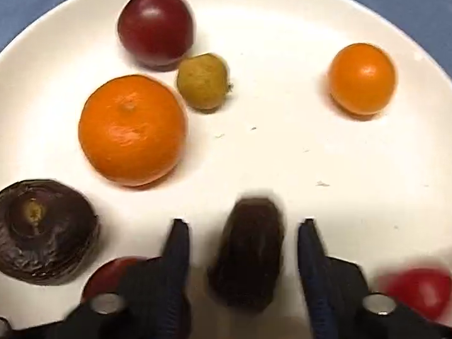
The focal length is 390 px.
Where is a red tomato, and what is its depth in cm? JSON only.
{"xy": [423, 288], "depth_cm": 12.1}
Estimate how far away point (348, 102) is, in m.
0.195
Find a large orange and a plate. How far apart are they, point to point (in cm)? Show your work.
Large orange: pixel (133, 126), depth ≈ 14.4 cm
Plate: pixel (399, 186), depth ≈ 18.7 cm
Gap across the image ≈ 12.6 cm
Depth gap = 18.7 − 14.4 = 4.3 cm
Straight-line distance = √(gap across the image² + depth gap²) = √(12.6² + 4.3²) = 13.3 cm
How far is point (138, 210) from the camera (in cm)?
16.2
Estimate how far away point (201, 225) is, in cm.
16.2
